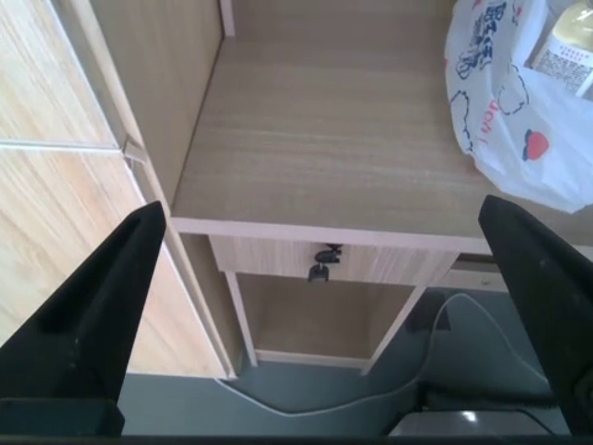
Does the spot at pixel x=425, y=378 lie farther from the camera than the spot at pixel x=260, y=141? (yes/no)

Yes.

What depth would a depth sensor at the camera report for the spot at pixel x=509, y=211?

Roughly 121 millimetres from the viewpoint.

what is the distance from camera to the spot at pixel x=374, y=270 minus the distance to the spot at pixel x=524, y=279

401 millimetres farther.

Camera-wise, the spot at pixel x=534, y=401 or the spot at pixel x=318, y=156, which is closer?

The spot at pixel x=318, y=156 is closer to the camera.

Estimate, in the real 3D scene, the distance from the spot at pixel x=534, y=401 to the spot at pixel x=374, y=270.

Estimated: 782 millimetres.

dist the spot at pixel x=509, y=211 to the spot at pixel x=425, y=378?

Just about 1010 millimetres.

